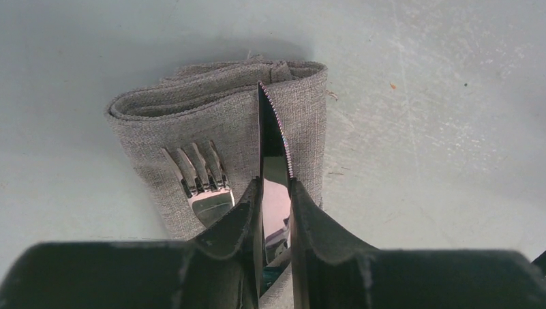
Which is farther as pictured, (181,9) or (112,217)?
(112,217)

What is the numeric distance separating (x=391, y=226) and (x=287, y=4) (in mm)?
164

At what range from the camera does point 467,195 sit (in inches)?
8.13

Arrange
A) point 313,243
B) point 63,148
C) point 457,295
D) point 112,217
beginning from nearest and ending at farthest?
point 457,295 < point 313,243 < point 63,148 < point 112,217

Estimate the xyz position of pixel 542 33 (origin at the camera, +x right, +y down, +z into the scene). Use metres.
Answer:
(0.145, -0.065, 0.152)

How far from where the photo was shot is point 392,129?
0.556ft

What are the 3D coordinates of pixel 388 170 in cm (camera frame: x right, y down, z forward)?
(7.4, 1.0, 18.5)

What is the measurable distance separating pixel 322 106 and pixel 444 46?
7.4 cm

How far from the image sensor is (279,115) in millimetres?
134

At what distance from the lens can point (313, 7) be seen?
13.1 centimetres

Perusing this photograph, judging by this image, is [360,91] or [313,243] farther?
[360,91]

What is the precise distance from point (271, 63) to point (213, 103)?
0.034m

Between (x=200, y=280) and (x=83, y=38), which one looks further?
(x=83, y=38)

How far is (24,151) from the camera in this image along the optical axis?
0.146 metres

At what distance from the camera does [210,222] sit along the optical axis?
15.6 cm

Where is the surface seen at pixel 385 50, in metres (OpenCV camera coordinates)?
(0.057, -0.052, 0.145)

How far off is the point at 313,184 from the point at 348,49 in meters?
0.070

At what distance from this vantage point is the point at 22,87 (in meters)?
0.132

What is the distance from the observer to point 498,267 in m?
0.031

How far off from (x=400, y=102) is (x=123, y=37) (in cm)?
14.1

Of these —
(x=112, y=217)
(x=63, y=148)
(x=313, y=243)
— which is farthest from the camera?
(x=112, y=217)

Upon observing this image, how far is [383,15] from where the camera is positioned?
137 mm

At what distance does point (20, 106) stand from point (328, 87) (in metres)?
0.145
